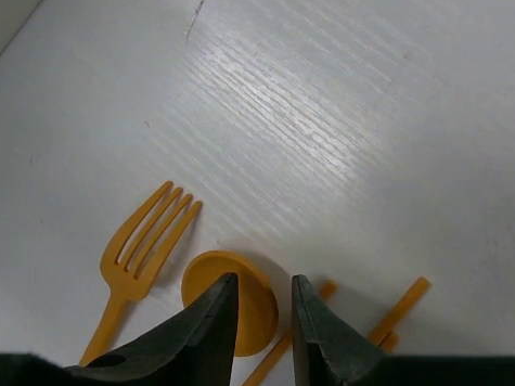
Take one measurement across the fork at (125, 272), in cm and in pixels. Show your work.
True span ≈ 2.2 cm
Edge pixels: (102, 258), (150, 288)
Span in pixels = √((150 - 102)² + (288 - 258)²) = 57 px
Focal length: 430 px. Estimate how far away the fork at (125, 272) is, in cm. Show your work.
Distance = focal length · true span / span in pixels = 430 · 2.2 / 57 = 16.6 cm
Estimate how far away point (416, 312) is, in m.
0.150
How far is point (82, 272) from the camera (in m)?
0.182
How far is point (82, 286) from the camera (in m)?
0.183
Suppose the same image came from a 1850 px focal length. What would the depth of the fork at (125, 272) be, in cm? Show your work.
Distance = focal length · true span / span in pixels = 1850 · 2.2 / 57 = 71.4 cm
